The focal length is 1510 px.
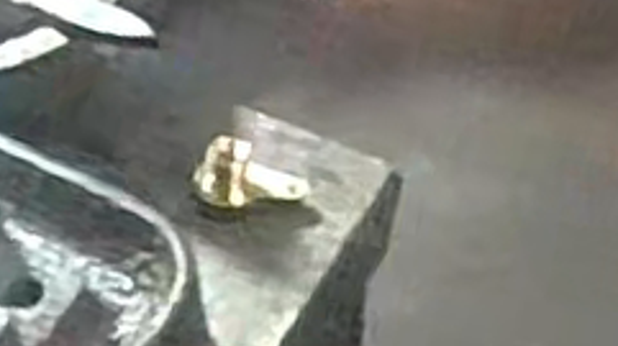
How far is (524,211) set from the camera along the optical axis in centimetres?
147.0

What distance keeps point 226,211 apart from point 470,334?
895 mm

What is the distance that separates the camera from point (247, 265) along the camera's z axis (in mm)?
575

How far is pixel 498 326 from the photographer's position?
1450 mm

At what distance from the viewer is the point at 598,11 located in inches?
68.97

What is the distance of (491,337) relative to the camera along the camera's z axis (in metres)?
1.451

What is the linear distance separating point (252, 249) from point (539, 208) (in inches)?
36.50

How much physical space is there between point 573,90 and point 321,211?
100.3 centimetres

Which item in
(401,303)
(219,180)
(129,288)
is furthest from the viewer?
(401,303)

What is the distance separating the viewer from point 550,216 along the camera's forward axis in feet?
4.827

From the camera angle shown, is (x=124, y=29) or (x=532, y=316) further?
(x=532, y=316)

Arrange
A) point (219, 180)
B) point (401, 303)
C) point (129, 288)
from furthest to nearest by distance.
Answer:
1. point (401, 303)
2. point (219, 180)
3. point (129, 288)

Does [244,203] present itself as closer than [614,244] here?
Yes

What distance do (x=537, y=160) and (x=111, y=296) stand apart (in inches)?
40.26

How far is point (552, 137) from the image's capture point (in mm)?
1515

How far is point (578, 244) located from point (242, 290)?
0.940 m

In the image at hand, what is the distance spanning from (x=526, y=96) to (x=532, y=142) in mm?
52

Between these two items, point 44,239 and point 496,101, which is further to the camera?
point 496,101

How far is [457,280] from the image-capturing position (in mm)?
1446

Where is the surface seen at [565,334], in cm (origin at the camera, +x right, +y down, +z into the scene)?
(24.4, 15.3, 144.9)

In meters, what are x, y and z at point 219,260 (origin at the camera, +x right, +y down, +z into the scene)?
(-0.034, 0.033, 0.572)

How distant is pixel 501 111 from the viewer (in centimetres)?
149.6

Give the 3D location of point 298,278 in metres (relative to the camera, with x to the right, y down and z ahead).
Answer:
(-0.004, 0.040, 0.576)
